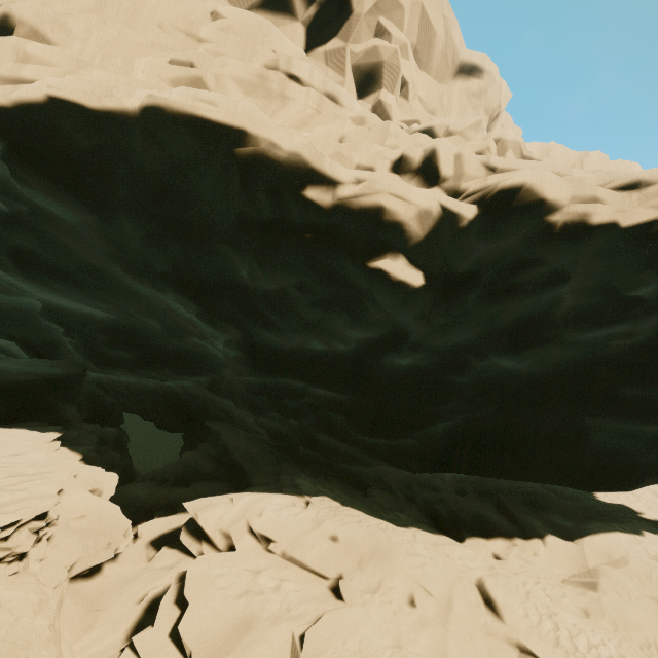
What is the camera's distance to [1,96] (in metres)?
5.68

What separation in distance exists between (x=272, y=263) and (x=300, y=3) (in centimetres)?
1750

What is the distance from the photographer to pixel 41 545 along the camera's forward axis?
5016mm

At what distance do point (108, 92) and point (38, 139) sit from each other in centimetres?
165

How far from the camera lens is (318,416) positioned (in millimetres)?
11203

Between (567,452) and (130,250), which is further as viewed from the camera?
(567,452)

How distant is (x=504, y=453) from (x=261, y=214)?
35.4ft

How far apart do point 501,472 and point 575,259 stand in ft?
26.3

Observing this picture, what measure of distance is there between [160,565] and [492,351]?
31.5 feet

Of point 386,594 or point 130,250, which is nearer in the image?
point 386,594

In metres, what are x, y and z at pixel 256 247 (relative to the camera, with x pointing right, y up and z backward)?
(-1.53, 1.73, -6.95)

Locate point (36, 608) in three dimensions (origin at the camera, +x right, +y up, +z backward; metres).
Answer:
(-3.74, -3.57, -4.21)

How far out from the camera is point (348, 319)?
316 inches

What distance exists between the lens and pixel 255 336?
368 inches

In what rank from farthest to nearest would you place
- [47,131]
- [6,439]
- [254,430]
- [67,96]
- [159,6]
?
[254,430]
[159,6]
[6,439]
[47,131]
[67,96]

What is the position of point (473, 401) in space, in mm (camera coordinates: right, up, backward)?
(4442, -2229, -10117)

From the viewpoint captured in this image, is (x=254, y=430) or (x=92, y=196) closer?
(x=92, y=196)

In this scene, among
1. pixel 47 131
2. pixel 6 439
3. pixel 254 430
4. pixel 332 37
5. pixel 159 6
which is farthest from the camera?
pixel 332 37

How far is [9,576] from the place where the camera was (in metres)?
4.27

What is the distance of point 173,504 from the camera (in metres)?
9.92

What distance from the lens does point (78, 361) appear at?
13422mm

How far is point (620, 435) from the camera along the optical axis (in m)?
10.3

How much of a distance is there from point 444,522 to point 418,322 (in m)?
7.12
